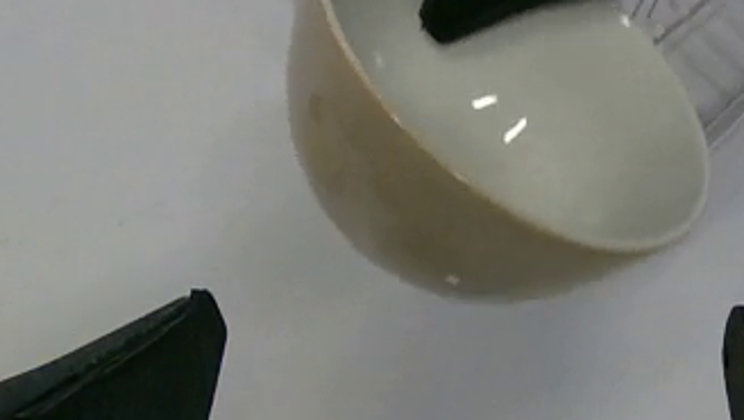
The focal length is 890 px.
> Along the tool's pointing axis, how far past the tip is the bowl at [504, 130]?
10.9 centimeters.
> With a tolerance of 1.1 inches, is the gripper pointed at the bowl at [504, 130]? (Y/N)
N
